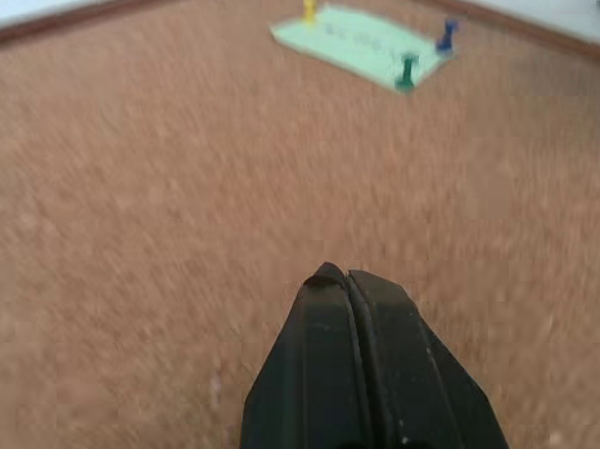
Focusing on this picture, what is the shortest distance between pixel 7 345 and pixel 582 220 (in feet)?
0.50

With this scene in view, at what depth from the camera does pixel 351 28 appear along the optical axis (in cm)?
24.1

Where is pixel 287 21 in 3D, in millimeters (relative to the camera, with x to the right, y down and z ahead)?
(-6, -98, 245)

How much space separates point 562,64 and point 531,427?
0.605ft

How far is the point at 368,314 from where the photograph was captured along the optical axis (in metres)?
0.08

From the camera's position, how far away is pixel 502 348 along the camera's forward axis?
0.11m

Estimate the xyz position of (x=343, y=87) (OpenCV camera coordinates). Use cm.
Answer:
(1.7, -5.3, 19.7)

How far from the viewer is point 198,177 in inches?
5.94

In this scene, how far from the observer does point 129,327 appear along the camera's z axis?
0.11 metres

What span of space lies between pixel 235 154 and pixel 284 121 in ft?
0.09

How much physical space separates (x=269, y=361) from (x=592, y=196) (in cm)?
12.6

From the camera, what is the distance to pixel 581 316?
11.9 cm

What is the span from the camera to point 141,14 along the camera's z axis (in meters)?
0.24

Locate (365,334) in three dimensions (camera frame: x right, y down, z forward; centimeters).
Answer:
(1.0, 1.6, 7.4)

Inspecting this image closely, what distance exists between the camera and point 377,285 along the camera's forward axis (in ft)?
0.30

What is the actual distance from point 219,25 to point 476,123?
129mm

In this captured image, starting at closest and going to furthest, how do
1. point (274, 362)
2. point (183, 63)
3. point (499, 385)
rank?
point (274, 362)
point (499, 385)
point (183, 63)

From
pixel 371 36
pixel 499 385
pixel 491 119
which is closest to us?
pixel 499 385

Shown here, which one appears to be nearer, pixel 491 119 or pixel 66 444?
pixel 66 444

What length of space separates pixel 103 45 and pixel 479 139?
6.21 inches

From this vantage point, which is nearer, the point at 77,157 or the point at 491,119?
the point at 77,157

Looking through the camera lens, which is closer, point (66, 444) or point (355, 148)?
point (66, 444)

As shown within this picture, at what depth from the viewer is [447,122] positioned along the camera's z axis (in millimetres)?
182
